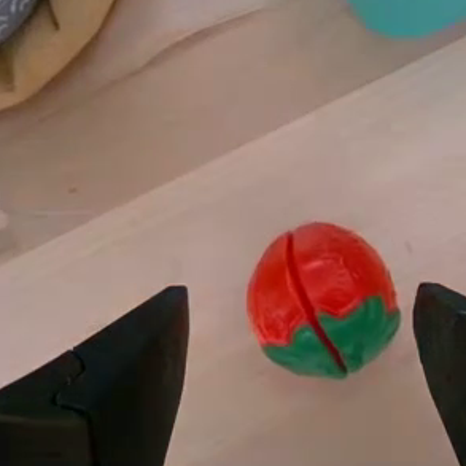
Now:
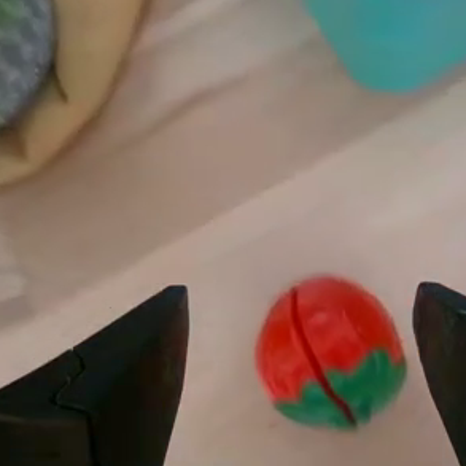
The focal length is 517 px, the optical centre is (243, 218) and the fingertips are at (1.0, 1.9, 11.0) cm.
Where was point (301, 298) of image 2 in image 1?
[297, 243]
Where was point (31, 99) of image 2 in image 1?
[20, 23]
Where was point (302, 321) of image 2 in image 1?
[297, 266]
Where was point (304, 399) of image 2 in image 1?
[295, 344]
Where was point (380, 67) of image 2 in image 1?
[394, 9]
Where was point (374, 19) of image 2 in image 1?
out of view
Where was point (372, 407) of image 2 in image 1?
[364, 355]
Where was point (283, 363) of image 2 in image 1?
[276, 307]
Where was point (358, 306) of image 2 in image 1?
[354, 253]
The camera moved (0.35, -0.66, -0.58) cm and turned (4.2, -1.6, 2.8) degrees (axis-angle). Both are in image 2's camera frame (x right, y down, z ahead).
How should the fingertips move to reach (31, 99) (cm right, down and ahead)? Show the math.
In image 1: (20, 23)
Lens distortion: small
Without the rotation = (20, 23) rotated by (-4.2, 1.6, -2.8) degrees = (34, 77)
Parallax in y = 77 - 99 = -22 px
Pixels from centre = 77 - 218 = -141 px
Depth = (focal length · move down - pixels from centre · move ahead) / parallax = (517 · (-0.66) - (-141) · (-0.58)) / (-22) = (-341.22 - 81.78) / (-22) = -423 / (-22) = 19.2 cm
Right of the camera ≈ -8.0 cm
Down from the camera ≈ -4.5 cm
Offset = (right, down, depth) - fingertips = (-8.0, -4.5, 19.2) - (1.0, 1.9, 11.0) = (-9.0, -6.4, 8.2) cm
Between the fingers? no
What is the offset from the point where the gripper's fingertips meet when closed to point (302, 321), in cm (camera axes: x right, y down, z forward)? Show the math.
In image 1: (297, 266)
Lens distortion: small
Without the rotation = (297, 266) rotated by (-4.2, 1.6, -2.8) degrees = (315, 302)
Parallax in y = 302 - 321 = -19 px
Pixels from centre = 302 - 218 = 84 px
Depth = (focal length · move down - pixels from centre · move ahead) / parallax = (517 · (-0.66) - 84 · (-0.58)) / (-19) = (-341.22 - (-48.72)) / (-19) = -292.5 / (-19) = 15.4 cm
Right of the camera = (x - centre x) · depth / focal length = (302 - 243) · 15.4 / 517 = 1.8 cm
Down from the camera = (y - centre y) · depth / focal length = (321 - 218) · 15.4 / 517 = 3.1 cm
Offset = (right, down, depth) - fingertips = (1.8, 3.1, 15.4) - (1.0, 1.9, 11.0) = (0.8, 1.2, 4.4) cm
Between the fingers? no
